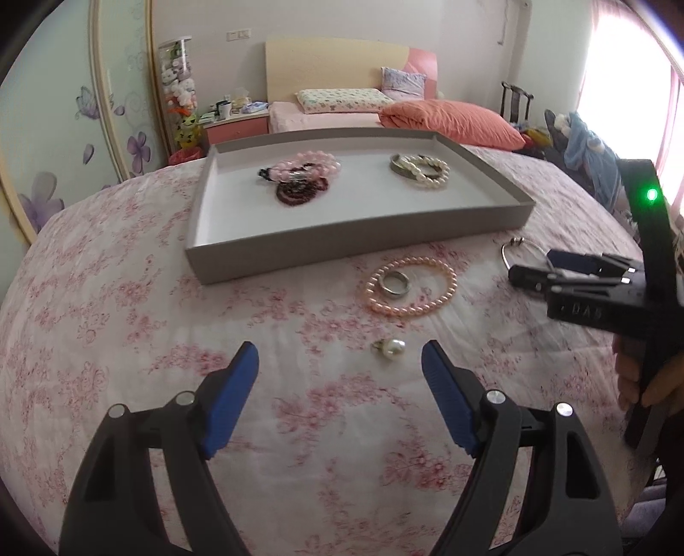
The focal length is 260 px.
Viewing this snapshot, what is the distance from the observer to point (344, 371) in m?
0.13

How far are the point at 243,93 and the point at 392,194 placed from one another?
1985mm

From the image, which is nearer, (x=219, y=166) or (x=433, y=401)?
(x=433, y=401)

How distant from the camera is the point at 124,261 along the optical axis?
17.8cm

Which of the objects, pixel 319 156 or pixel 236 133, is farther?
pixel 236 133

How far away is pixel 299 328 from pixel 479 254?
0.16 m

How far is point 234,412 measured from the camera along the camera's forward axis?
0.08m

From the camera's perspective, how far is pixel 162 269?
0.17 meters

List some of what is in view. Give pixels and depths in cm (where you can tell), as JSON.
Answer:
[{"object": "orange pillow", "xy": [453, 122], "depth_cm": 97.5}, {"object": "silver bangle", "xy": [517, 243]}, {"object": "pink pearl bracelet", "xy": [412, 310]}, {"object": "white pearl bracelet", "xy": [423, 171]}, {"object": "floral bedspread", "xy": [128, 320], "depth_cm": 14.0}, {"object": "grey tray", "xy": [359, 226], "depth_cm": 16.8}]

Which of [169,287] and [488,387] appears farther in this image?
[169,287]

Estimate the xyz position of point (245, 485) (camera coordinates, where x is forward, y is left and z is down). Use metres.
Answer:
(0.089, 0.045, 0.097)

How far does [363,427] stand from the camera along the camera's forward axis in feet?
0.38

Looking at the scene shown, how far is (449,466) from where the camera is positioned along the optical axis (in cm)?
9.9

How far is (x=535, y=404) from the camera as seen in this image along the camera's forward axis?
0.12 metres

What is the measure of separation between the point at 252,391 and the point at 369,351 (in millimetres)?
68

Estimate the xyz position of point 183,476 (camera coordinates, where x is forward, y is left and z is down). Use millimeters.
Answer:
(40, 37, 47)

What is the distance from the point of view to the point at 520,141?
1.04 meters

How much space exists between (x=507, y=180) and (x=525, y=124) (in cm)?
244.7
